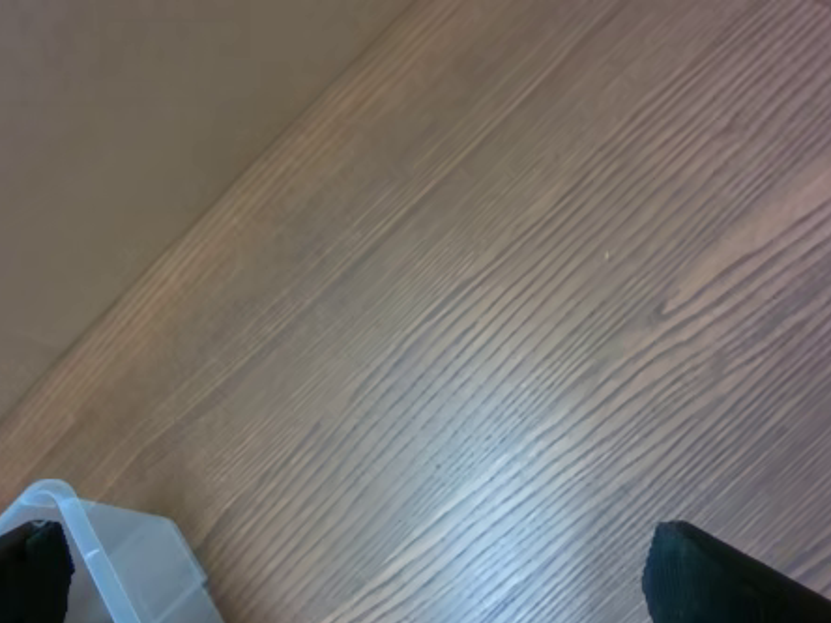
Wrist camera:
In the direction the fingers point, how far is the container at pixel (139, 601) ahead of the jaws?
20.9 cm.
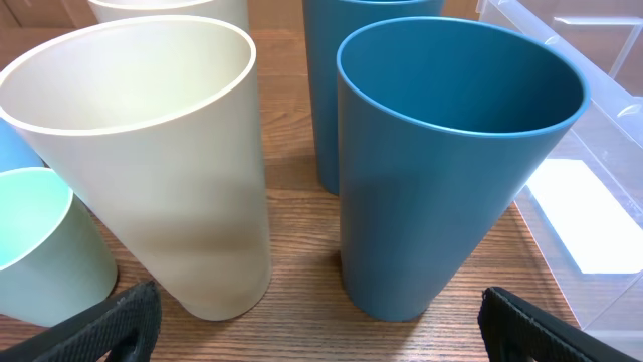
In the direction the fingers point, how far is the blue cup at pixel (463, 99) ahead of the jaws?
9.9 cm.
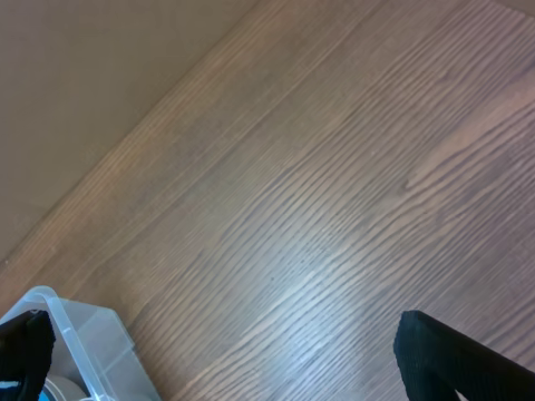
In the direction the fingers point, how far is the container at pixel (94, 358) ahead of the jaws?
20.9 cm.
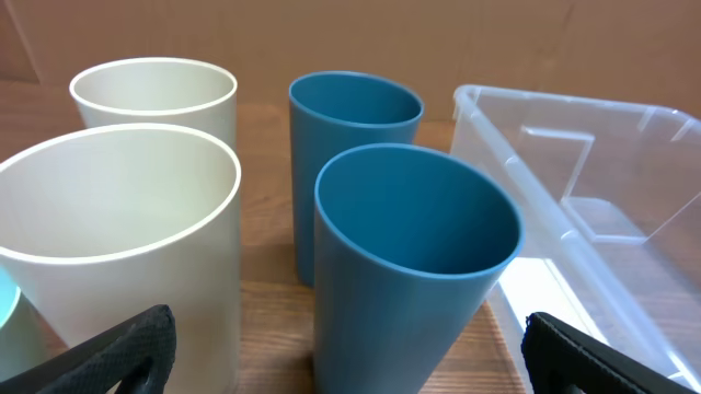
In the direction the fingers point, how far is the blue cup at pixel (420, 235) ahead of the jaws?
10.9 cm.
